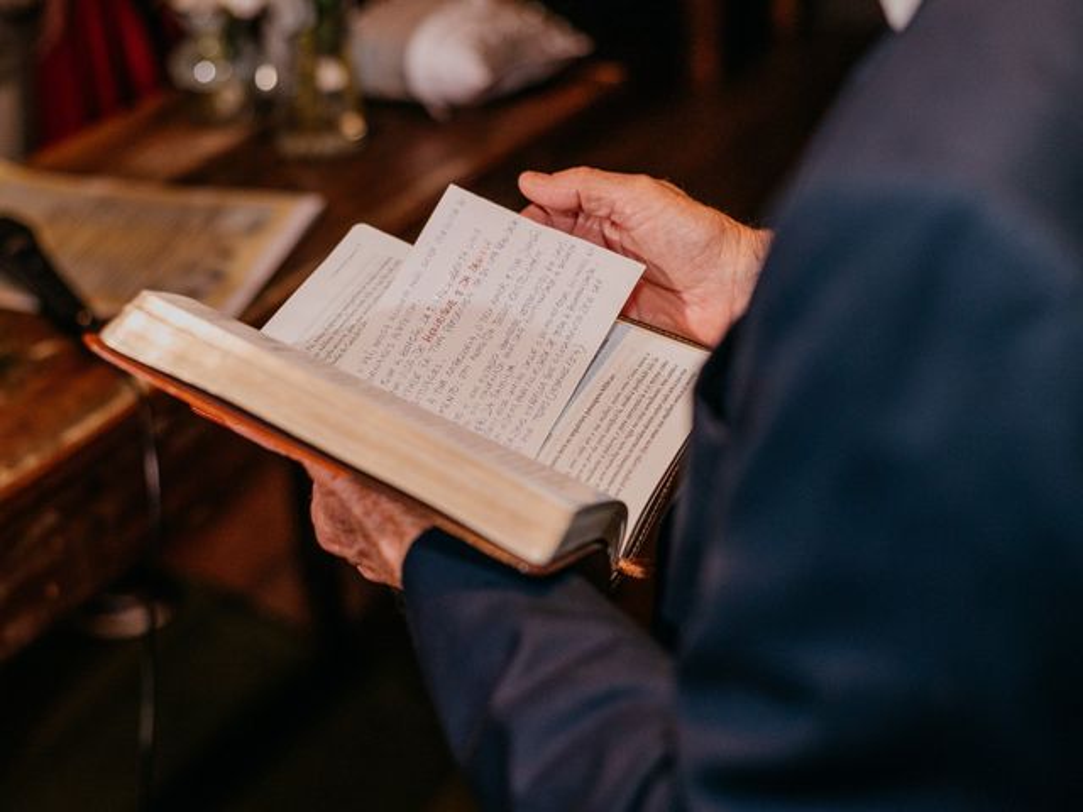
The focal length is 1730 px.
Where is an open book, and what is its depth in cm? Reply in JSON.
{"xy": [454, 379], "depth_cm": 73.8}
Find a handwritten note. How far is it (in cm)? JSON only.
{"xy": [493, 318], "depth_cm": 74.8}
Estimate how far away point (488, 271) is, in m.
0.753
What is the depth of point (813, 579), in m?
0.527
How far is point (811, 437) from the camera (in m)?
0.517
